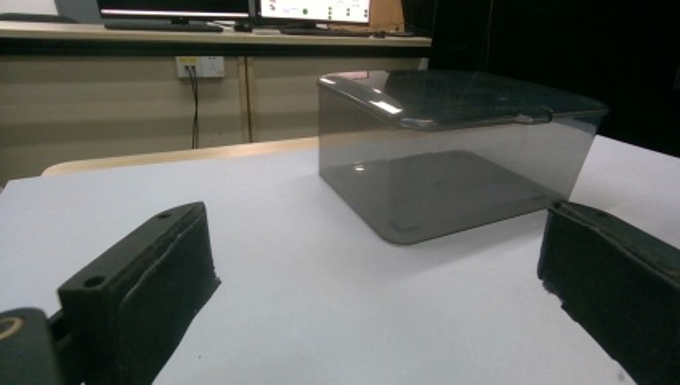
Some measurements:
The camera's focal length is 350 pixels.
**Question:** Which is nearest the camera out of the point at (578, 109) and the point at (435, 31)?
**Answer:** The point at (578, 109) is in front.

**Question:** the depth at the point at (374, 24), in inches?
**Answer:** Approximately 75.8 inches.

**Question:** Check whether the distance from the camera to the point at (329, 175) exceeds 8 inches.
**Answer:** yes

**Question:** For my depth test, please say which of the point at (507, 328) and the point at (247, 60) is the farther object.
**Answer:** The point at (247, 60) is more distant.

